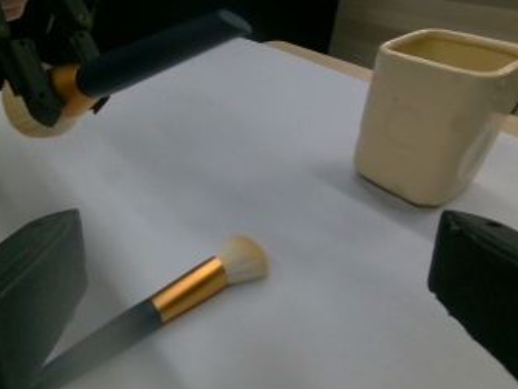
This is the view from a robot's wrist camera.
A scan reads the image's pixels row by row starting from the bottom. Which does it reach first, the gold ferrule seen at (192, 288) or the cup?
the gold ferrule
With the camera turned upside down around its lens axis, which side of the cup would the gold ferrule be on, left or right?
right
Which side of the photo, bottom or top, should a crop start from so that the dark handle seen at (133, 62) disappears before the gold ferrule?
top
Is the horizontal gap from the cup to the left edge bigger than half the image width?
yes
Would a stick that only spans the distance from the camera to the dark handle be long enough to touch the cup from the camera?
no
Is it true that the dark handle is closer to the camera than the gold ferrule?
yes
